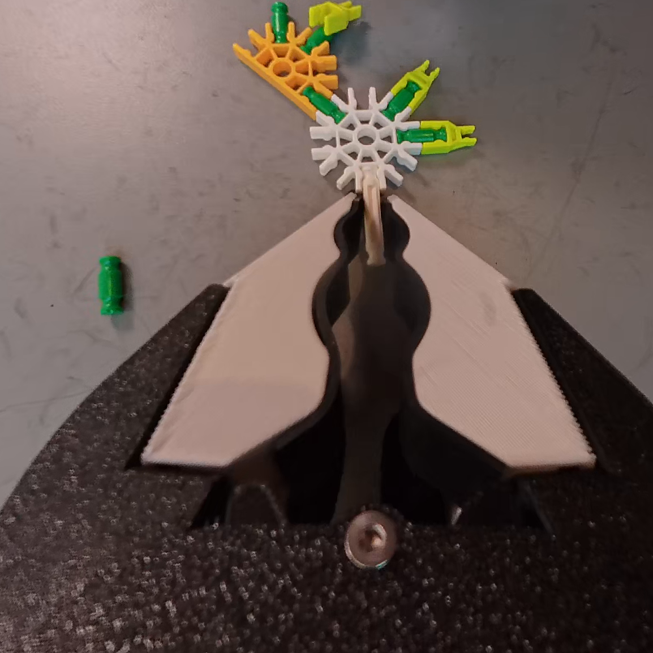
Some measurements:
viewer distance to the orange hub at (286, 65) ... 14.9 cm
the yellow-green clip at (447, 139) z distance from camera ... 14.4 cm
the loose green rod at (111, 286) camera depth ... 14.5 cm
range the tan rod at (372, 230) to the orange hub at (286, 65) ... 6.7 cm
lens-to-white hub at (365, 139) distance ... 14.9 cm
